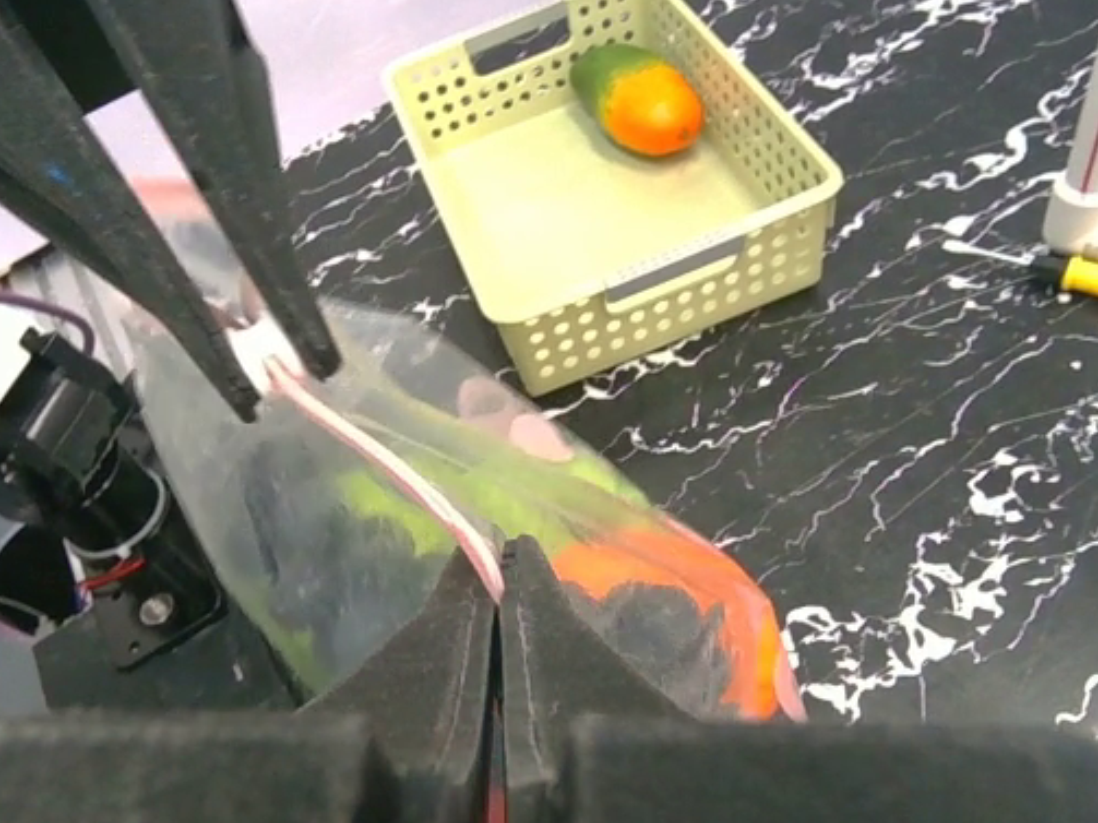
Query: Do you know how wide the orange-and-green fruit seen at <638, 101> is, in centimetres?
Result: 6.5
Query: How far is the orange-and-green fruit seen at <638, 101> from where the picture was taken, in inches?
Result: 25.3
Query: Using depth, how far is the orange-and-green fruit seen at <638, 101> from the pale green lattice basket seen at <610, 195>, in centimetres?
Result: 6.5
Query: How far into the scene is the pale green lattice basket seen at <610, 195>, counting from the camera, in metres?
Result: 0.667
